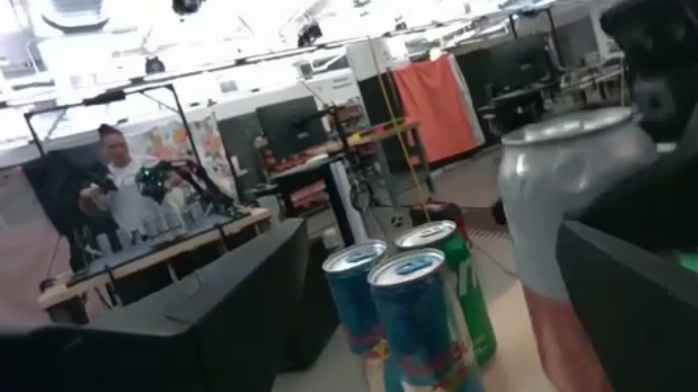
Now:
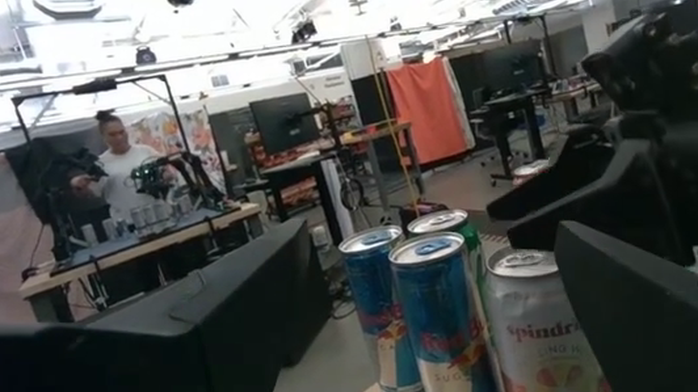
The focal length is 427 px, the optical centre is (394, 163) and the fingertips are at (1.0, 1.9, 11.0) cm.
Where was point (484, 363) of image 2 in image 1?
[469, 386]
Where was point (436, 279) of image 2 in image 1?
[415, 301]
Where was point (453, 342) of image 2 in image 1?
[435, 365]
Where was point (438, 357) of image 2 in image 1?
[420, 380]
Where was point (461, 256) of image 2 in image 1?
[440, 275]
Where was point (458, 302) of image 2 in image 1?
[438, 324]
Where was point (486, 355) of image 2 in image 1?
[470, 378]
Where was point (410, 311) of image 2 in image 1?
[391, 333]
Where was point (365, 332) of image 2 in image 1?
[352, 351]
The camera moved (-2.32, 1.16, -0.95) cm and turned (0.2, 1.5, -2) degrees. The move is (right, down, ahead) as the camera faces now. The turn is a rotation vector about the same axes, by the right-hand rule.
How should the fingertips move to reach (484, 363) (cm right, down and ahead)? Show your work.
Same point in image 1: (469, 386)
Lens distortion: small
Corrected for the turn = (469, 386) rotated by (-0.2, -1.5, 2) degrees = (450, 389)
Shift in x = 450 - 484 = -34 px
Pixels from centre = 450 - 394 = 56 px
Depth = (focal length · move right - pixels from centre · move ahead) / shift = (427 · (-2.32) - 56 · (-0.95)) / (-34) = (-990.64 - (-53.2)) / (-34) = -937.44 / (-34) = 27.6 cm
Right of the camera ≈ 5.9 cm
Down from the camera ≈ 13.1 cm
From the fingertips = (right, down, depth) - fingertips = (5.9, 13.1, 27.6) - (1.0, 1.9, 11.0) = (4.9, 11.2, 16.6) cm
If I closed now, would that point be between the fingertips? no
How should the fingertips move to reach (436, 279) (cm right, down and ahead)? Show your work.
Same point in image 1: (415, 301)
Lens distortion: small
Corrected for the turn = (415, 301) rotated by (-0.2, -1.5, 2) degrees = (399, 303)
Shift in x = 399 - 436 = -37 px
Pixels from centre = 399 - 394 = 5 px
Depth = (focal length · move right - pixels from centre · move ahead) / shift = (427 · (-2.32) - 5 · (-0.95)) / (-37) = (-990.64 - (-4.75)) / (-37) = -985.89 / (-37) = 26.6 cm
Right of the camera = (x - centre x) · depth / focal length = (436 - 394) · 26.6 / 427 = 2.6 cm
Down from the camera = (y - centre y) · depth / focal length = (279 - 163) · 26.6 / 427 = 7.2 cm
From the fingertips = (right, down, depth) - fingertips = (2.6, 7.2, 26.6) - (1.0, 1.9, 11.0) = (1.6, 5.3, 15.6) cm
If I closed now, would that point be between the fingertips? no
